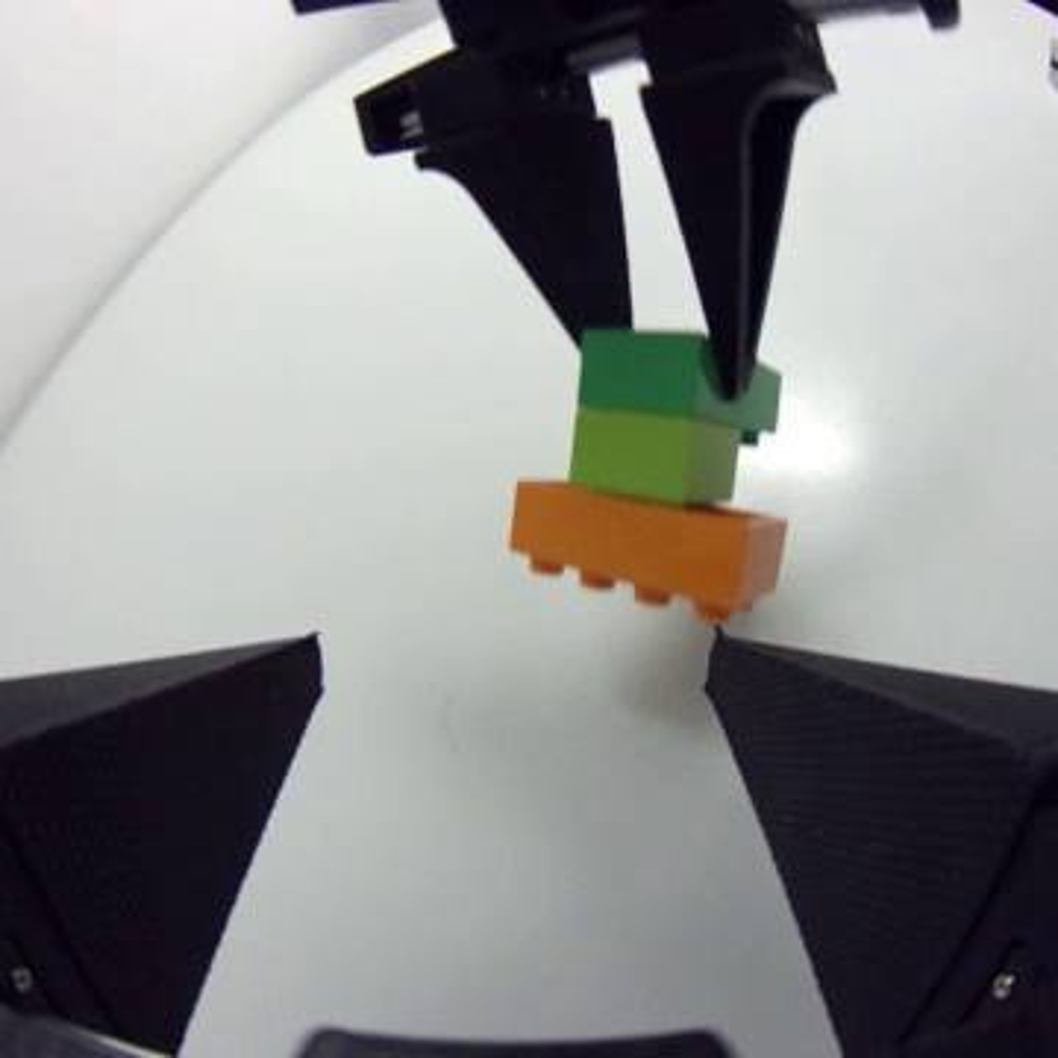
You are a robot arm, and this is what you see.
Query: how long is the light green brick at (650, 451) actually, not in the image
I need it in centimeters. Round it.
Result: Roughly 4 centimeters at its longest.
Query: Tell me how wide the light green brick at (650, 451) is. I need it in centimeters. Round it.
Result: Approximately 2 centimeters.
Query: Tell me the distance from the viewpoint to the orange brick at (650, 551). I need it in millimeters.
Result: It's 146 millimeters away.
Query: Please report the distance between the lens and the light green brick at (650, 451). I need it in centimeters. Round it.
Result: Maybe 15 centimeters.
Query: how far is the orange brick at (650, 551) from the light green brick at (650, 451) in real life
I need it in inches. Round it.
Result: ~1 inch
